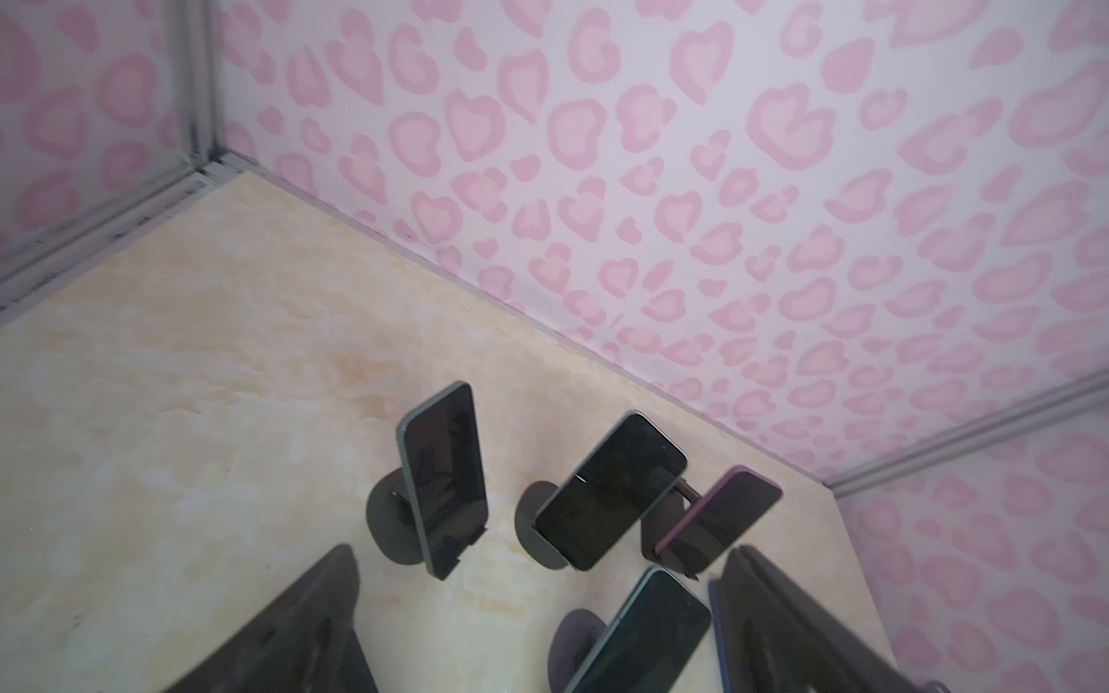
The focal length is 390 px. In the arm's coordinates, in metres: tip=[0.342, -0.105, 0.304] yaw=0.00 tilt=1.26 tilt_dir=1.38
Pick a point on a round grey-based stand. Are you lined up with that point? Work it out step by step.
Round grey-based stand: pixel (579, 631)
Spot straight below the gripper: (332, 676)
Gap right in the image ≈ 0.215 m
Gap up in the image ≈ 0.038 m
Image right, in the arm's axes = (cos(yaw), sin(yaw)) = (cos(0.00), sin(0.00)) = (1.000, 0.000)
Image up, in the arm's axes = (-sin(yaw), cos(yaw)) = (0.000, 1.000)
Move = gap right × image right + gap up × image up = 0.215 × (1.000, 0.000) + 0.038 × (0.000, 1.000) = (0.215, 0.038) m
Target = tip + move = (0.342, -0.105) + (0.215, 0.038) = (0.557, -0.067) m
Length of the move = √(0.215² + 0.038²) = 0.218 m
Lined up (within 0.02 m)? 0.218 ≥ 0.02, so no
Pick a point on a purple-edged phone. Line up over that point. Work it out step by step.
Purple-edged phone: pixel (722, 515)
Spot straight below the gripper: (332, 676)
Gap right in the image ≈ 0.341 m
Gap up in the image ≈ 0.131 m
Image right, in the arm's axes = (cos(yaw), sin(yaw)) = (cos(0.00), sin(0.00)) = (1.000, 0.000)
Image up, in the arm's axes = (-sin(yaw), cos(yaw)) = (0.000, 1.000)
Move = gap right × image right + gap up × image up = 0.341 × (1.000, 0.000) + 0.131 × (0.000, 1.000) = (0.341, 0.131) m
Target = tip + move = (0.342, -0.105) + (0.341, 0.131) = (0.683, 0.026) m
Length of the move = √(0.341² + 0.131²) = 0.365 m
Lined up before moving (within 0.02 m)? 0.365 ≥ 0.02, so no
